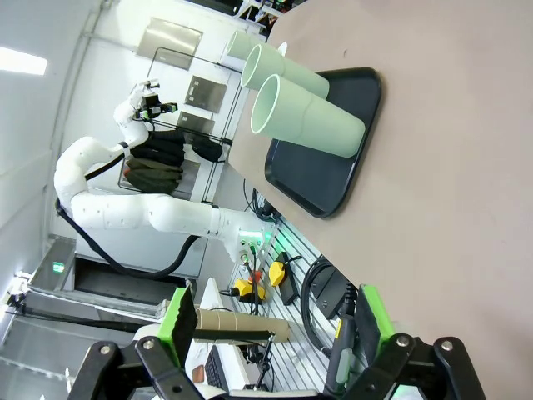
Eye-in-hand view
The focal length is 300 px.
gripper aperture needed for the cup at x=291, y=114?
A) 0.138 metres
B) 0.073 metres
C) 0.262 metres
B)
